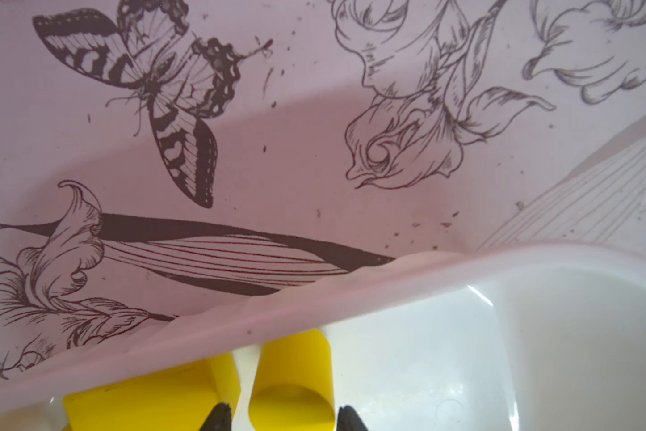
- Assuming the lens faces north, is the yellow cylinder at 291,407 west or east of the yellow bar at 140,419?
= east
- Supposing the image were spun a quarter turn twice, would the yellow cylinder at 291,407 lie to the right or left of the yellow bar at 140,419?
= left
